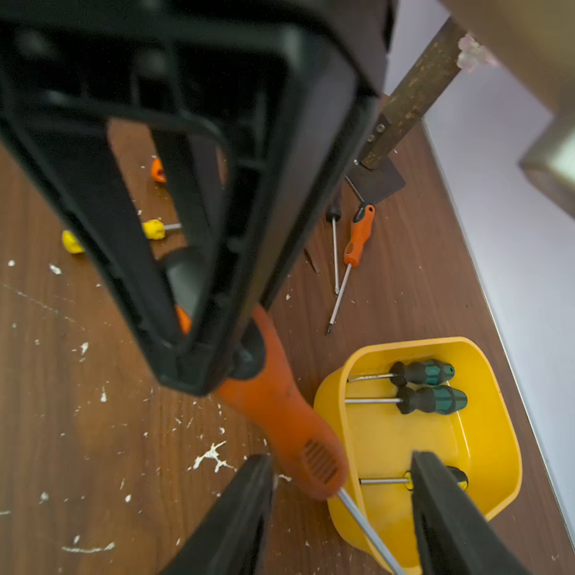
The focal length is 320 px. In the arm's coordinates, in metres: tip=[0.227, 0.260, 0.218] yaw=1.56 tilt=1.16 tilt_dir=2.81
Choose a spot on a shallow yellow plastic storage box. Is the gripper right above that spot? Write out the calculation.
Shallow yellow plastic storage box: at (472, 436)
Where the gripper would land: (332, 478)
Offset right in the picture ≈ 0.332 m
Offset up in the picture ≈ 0.077 m
Picture right, in the arm's axes = (cos(yaw), sin(yaw)) = (cos(1.56), sin(1.56)) = (0.011, 1.000)
Picture up, in the arm's axes = (-sin(yaw), cos(yaw)) = (-1.000, 0.011)
Move = offset right * picture right + offset up * picture up = 0.332 * (0.011, 1.000) + 0.077 * (-1.000, 0.011) = (-0.073, 0.333) m
Goal = tip + move = (0.227, 0.260) + (-0.073, 0.333) = (0.154, 0.593) m
Distance to move = sqrt((-0.073)^2 + 0.333^2) = 0.341 m
Lined up (within 0.02 m)? 0.341 >= 0.02, so no
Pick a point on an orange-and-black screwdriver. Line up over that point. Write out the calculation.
Orange-and-black screwdriver: at (360, 228)
Where the gripper would land: (332, 478)
Offset right in the picture ≈ 0.158 m
Offset up in the picture ≈ 0.308 m
Picture right, in the arm's axes = (cos(yaw), sin(yaw)) = (cos(1.56), sin(1.56)) = (0.011, 1.000)
Picture up, in the arm's axes = (-sin(yaw), cos(yaw)) = (-1.000, 0.011)
Move = offset right * picture right + offset up * picture up = 0.158 * (0.011, 1.000) + 0.308 * (-1.000, 0.011) = (-0.306, 0.161) m
Goal = tip + move = (0.227, 0.260) + (-0.306, 0.161) = (-0.079, 0.421) m
Distance to move = sqrt((-0.306)^2 + 0.161^2) = 0.346 m
Lined up before the move (within 0.02 m)? 0.346 >= 0.02, so no
